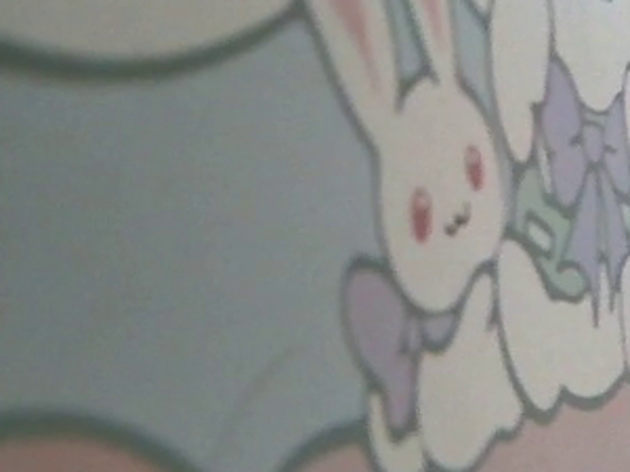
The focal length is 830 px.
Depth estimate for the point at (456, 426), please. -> 65 mm.
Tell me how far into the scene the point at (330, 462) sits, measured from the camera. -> 55 mm.
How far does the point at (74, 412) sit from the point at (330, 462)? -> 19 mm.
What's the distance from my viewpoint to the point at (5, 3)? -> 41 mm.
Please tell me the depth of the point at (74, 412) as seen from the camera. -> 43 mm.
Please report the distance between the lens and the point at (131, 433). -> 45 mm.
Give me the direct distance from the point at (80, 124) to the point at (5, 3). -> 7 mm.
